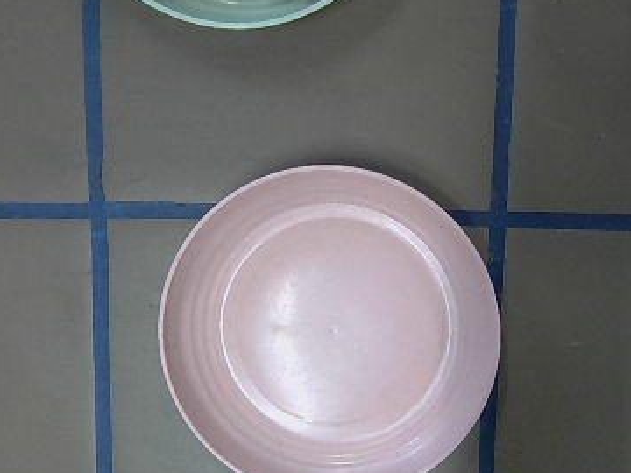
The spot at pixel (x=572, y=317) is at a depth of 19 in.
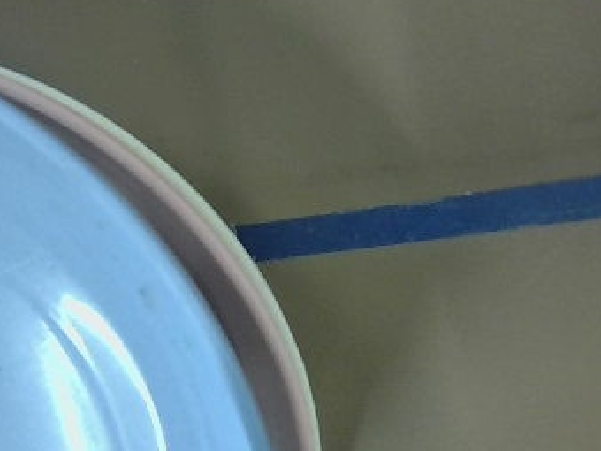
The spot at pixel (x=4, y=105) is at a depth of 6 in.
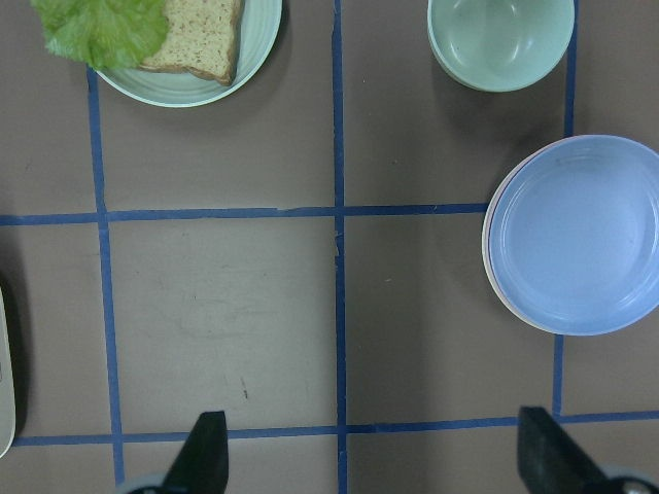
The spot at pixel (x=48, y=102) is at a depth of 19 in.
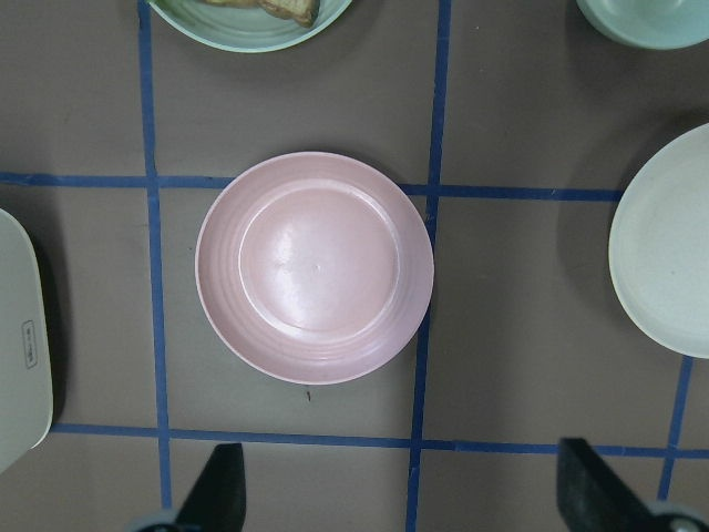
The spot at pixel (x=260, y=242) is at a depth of 18 in.
